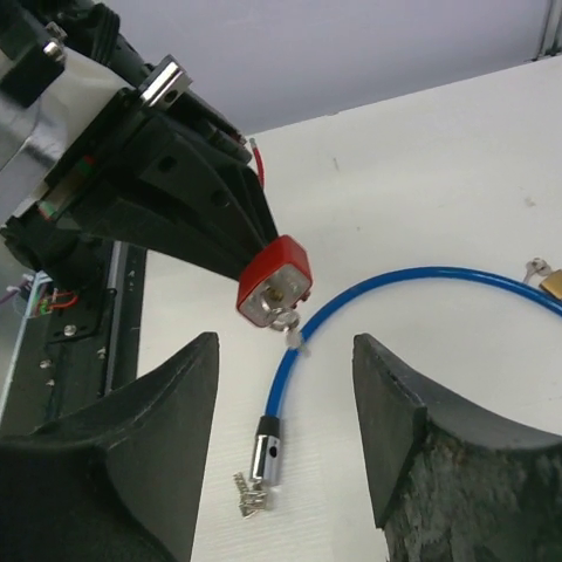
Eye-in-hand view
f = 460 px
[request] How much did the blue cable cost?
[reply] Can't tell from the photo
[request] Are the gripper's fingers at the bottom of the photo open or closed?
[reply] Open, with a gap between them
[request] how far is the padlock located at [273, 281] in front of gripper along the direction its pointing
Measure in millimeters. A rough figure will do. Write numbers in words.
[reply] forty-three millimetres
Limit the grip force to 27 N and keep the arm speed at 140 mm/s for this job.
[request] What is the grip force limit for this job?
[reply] The grip force limit is 27 N.
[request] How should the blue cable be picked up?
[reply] Grip it gently and avoid kinking it
